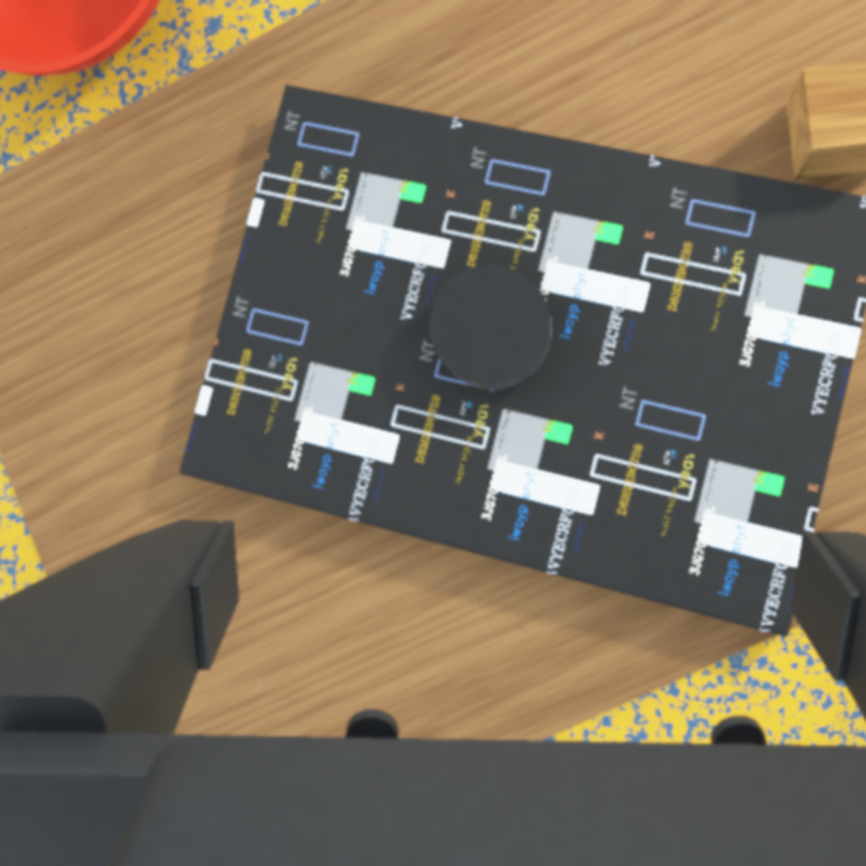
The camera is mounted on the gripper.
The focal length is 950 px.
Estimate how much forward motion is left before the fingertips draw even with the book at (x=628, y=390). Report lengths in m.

0.174 metres

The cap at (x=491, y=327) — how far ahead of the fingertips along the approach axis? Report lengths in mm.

178 millimetres

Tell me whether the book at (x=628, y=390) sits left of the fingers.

no

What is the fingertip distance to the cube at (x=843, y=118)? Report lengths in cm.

22.7 centimetres

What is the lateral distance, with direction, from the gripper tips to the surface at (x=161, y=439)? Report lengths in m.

left: 0.119 metres

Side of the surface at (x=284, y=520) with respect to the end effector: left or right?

left

